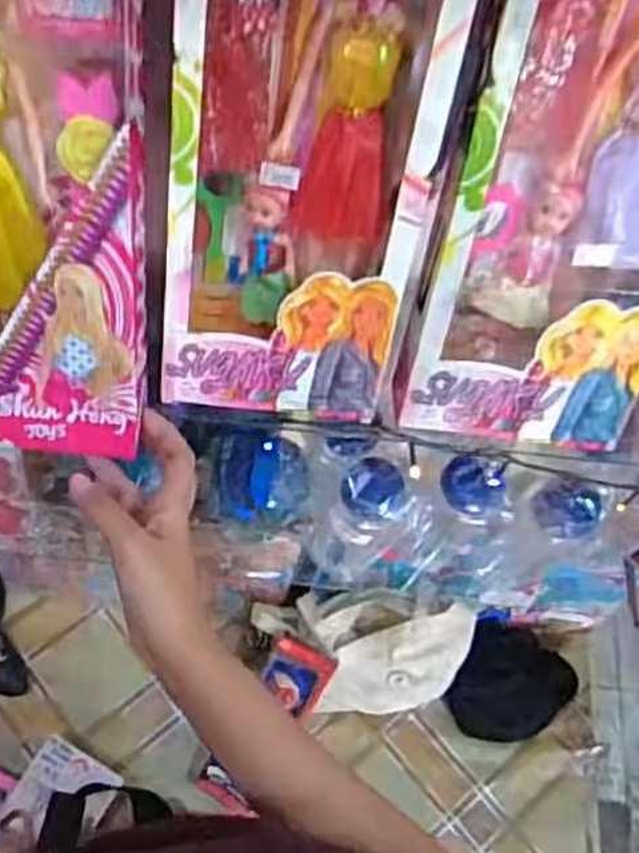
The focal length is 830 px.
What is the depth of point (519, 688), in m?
1.368
